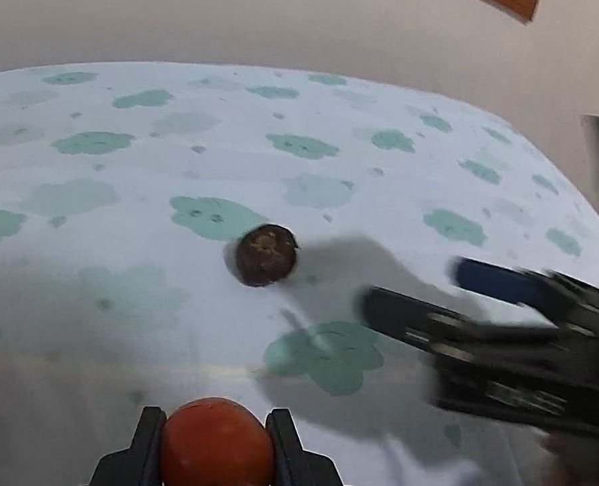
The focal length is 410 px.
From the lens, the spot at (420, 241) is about 32 cm away.
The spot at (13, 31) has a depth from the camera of 54 cm.
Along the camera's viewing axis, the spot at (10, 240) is 22 cm out.
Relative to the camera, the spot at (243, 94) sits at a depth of 45 cm.
